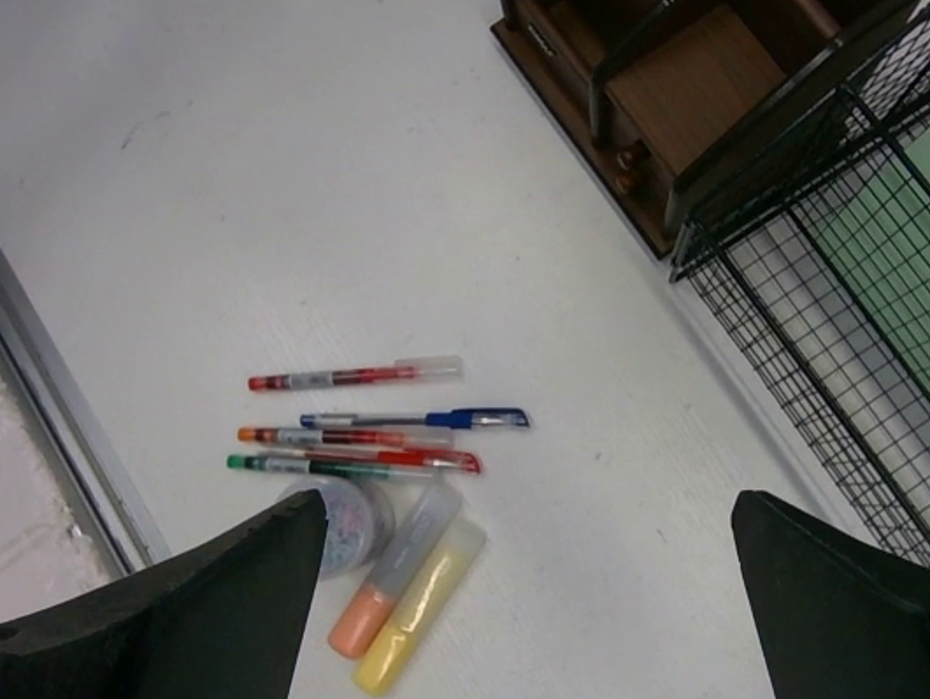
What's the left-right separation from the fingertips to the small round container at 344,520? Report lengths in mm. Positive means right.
-107
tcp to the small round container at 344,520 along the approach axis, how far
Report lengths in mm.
132
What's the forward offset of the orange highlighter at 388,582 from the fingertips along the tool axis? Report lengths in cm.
11.8
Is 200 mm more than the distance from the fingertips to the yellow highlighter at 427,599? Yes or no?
No.
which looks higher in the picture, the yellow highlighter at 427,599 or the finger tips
The finger tips.
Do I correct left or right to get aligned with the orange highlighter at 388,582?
left
